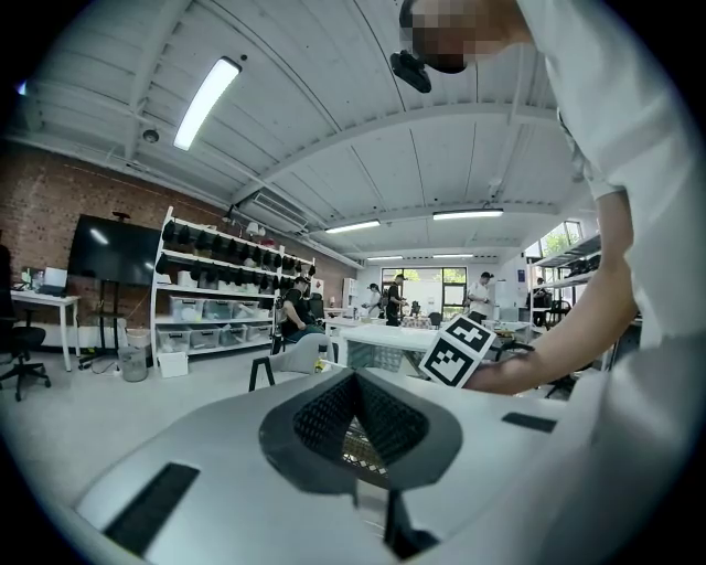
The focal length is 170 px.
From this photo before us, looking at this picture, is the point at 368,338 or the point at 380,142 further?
the point at 380,142

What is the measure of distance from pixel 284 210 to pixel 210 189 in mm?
1486

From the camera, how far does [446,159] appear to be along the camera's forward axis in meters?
1.707

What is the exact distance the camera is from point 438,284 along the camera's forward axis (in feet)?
16.595

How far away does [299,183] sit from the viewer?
2.516 m

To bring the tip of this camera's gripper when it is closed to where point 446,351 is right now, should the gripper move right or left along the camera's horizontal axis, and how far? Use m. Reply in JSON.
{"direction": "right", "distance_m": 0.117}

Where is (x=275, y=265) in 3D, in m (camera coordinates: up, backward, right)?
(0.386, -3.013, -1.439)

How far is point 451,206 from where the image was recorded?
270.1 centimetres

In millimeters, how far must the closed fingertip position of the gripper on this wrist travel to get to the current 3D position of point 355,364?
562

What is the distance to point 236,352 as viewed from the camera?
2400mm

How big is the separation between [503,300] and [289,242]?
6829 mm

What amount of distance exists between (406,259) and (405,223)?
5.874 ft

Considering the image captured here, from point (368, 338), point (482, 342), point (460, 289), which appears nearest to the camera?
point (482, 342)

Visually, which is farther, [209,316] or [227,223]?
[227,223]

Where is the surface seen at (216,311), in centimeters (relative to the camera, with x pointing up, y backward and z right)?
(-37.8, -201.5, -193.0)

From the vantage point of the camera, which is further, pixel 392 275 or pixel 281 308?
pixel 392 275

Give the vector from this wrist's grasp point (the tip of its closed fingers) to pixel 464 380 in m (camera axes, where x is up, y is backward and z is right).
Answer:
(-0.064, -0.056, 0.133)

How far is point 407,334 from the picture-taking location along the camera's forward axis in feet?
1.837

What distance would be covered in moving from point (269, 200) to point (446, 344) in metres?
3.300

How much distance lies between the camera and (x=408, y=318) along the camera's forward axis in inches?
142.43

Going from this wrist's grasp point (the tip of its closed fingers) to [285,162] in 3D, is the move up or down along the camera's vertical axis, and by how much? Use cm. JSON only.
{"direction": "up", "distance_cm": 175.1}

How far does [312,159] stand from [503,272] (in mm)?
6240

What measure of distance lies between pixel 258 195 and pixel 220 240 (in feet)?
3.289

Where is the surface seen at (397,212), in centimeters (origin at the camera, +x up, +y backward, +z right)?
(148.6, -315.2, 95.3)

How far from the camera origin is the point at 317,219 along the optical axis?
3.250m

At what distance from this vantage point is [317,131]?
151.5cm

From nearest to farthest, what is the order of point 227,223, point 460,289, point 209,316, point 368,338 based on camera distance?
point 368,338, point 209,316, point 227,223, point 460,289
